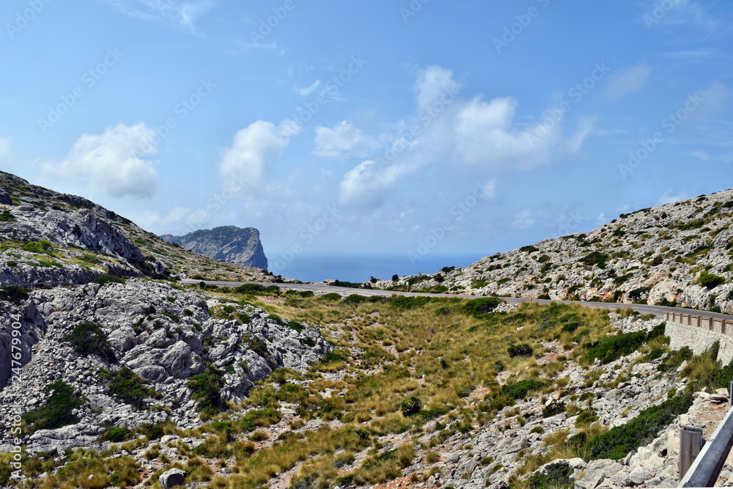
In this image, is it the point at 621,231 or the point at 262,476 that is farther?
the point at 621,231

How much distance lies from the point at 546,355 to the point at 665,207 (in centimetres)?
5855

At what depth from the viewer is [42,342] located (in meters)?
24.3

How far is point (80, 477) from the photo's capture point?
17875 mm

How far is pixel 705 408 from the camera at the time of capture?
1102 cm

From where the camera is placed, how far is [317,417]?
83.9 feet

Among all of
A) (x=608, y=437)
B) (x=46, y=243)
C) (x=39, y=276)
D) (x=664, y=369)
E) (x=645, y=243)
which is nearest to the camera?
(x=608, y=437)

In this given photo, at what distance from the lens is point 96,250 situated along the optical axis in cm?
4975

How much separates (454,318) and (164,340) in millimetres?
30933

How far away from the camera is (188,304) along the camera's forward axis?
34.4 meters

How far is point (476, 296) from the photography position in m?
56.1

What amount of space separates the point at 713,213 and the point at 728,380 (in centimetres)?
5768

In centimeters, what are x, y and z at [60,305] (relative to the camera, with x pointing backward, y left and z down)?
(-2697, 2149, 427)

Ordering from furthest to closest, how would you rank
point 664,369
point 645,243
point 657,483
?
point 645,243
point 664,369
point 657,483

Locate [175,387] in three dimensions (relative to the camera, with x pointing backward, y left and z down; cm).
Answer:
(-2584, 1285, 962)

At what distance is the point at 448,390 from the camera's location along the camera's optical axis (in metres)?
24.8

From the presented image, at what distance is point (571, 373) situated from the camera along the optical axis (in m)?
21.7

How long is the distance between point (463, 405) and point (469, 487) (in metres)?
9.22

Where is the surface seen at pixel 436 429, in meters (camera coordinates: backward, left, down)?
(-19.41, -3.54, 9.37)

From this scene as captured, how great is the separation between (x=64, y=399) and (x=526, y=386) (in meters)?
26.2

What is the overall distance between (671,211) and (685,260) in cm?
2714

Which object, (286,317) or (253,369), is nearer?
(253,369)

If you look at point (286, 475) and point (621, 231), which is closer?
point (286, 475)
